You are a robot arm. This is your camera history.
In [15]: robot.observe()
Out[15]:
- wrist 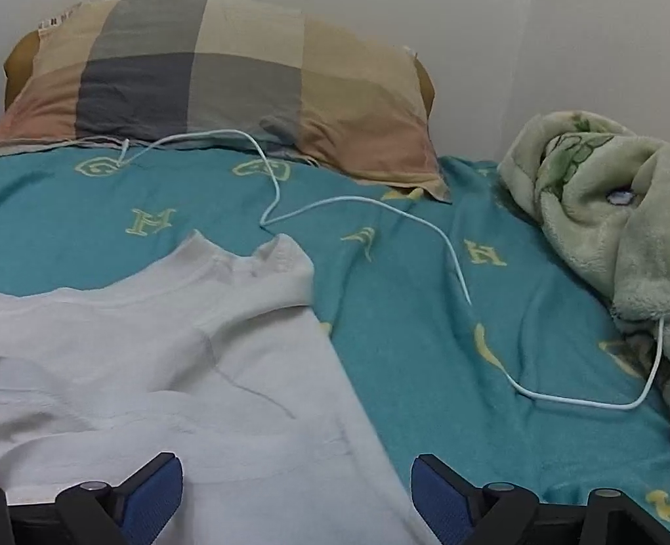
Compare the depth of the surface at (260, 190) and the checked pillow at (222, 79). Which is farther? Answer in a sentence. Seen from the camera, of the surface at (260, 190) and the checked pillow at (222, 79) the further one is the checked pillow at (222, 79).
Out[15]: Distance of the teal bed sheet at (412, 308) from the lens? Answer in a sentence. The z-distance from the camera to the teal bed sheet at (412, 308) is 38.3 cm.
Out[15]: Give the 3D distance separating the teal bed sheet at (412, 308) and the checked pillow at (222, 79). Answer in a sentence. The distance from the teal bed sheet at (412, 308) to the checked pillow at (222, 79) is 51.4 cm.
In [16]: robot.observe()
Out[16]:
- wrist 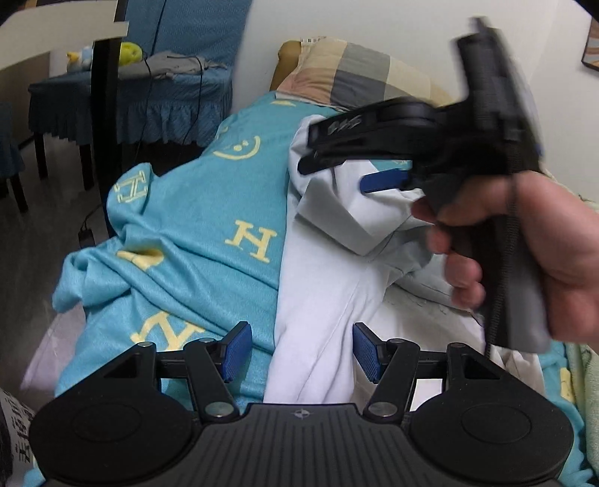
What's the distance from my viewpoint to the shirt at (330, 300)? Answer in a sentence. The distance between the lens and the shirt at (330, 300) is 19.9 cm.
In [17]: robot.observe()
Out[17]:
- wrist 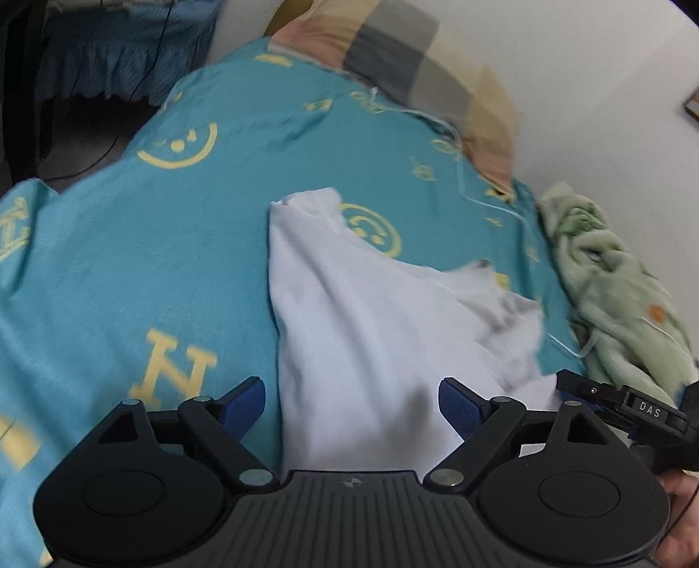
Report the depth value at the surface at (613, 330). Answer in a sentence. Along the camera's viewing axis, the surface at (613, 330) is 45.2 cm out.
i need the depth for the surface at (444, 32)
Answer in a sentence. The distance between the lens and the surface at (444, 32) is 60.8 cm.
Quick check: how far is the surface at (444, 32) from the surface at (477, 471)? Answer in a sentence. As the crow flies, the surface at (444, 32) to the surface at (477, 471) is 96.0 cm.
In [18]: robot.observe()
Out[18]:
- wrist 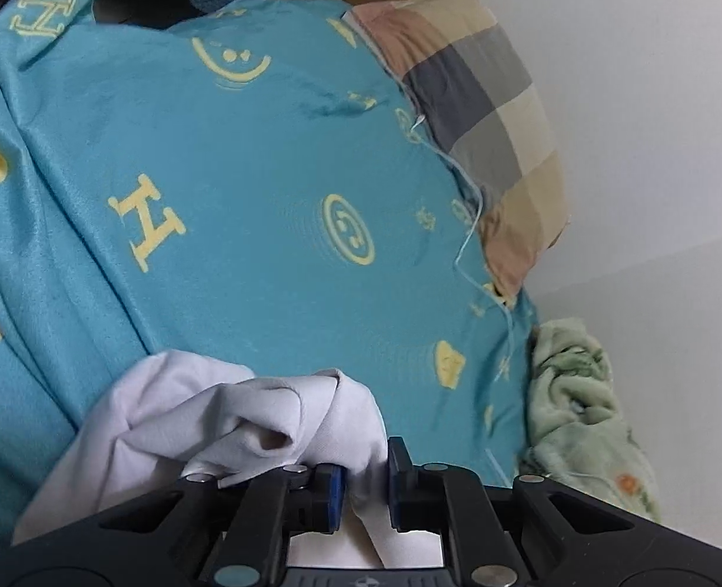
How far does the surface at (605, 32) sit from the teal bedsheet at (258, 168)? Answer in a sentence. The teal bedsheet at (258, 168) and the surface at (605, 32) are 107.7 cm apart.
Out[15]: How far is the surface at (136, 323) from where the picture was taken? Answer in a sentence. The camera is separated from the surface at (136, 323) by 26.7 cm.
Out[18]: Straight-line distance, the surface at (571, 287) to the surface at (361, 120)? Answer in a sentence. The surface at (571, 287) and the surface at (361, 120) are 117.8 cm apart.
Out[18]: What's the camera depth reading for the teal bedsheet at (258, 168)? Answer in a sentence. The scene depth at the teal bedsheet at (258, 168) is 31.4 cm.
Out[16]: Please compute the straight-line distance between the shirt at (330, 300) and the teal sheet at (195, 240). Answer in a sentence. distance from the shirt at (330, 300) to the teal sheet at (195, 240) is roughly 12.3 cm
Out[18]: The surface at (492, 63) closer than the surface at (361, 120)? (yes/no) no
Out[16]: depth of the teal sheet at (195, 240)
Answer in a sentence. The scene depth at the teal sheet at (195, 240) is 22.6 cm.
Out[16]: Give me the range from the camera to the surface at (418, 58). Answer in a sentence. From where the picture was taken, the surface at (418, 58) is about 85.1 cm away.
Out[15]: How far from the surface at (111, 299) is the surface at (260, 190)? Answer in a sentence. distance from the surface at (260, 190) to the surface at (111, 299) is roughly 27.3 cm
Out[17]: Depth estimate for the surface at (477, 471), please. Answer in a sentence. From where the picture was taken, the surface at (477, 471) is about 6.2 cm away.
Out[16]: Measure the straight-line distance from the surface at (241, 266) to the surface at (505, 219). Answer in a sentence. The surface at (505, 219) lies at a distance from the surface at (241, 266) of about 18.6 cm.
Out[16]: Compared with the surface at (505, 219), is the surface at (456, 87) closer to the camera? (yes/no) no
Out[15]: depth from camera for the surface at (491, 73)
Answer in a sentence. In camera coordinates, the surface at (491, 73) has a depth of 109.9 cm.
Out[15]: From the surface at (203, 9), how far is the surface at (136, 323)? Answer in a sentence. The vector from the surface at (203, 9) to the surface at (136, 323) has a length of 69.4 cm.
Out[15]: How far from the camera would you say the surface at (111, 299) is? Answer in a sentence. From where the picture was taken, the surface at (111, 299) is about 28.9 cm away.
